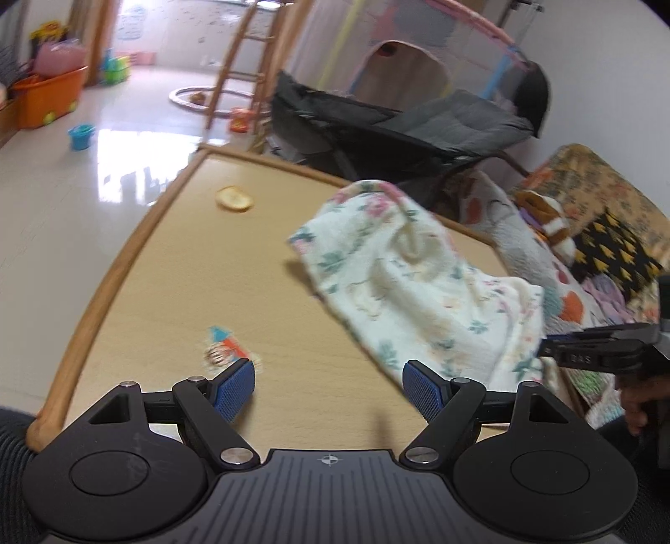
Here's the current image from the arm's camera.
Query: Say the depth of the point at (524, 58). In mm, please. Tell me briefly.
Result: The camera is separated from the point at (524, 58) by 954 mm.
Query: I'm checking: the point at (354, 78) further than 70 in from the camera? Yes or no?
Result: No
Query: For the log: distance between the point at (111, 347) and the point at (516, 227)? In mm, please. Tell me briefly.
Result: The point at (111, 347) and the point at (516, 227) are 1173 mm apart.
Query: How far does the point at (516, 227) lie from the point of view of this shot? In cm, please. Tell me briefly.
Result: The distance from the camera to the point at (516, 227) is 96.8 cm.
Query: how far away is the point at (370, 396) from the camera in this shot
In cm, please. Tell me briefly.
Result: Seen from the camera, the point at (370, 396) lies at a depth of 19.7 cm.
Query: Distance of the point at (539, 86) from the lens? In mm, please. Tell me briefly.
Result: Looking through the camera, the point at (539, 86) is about 1056 mm away.
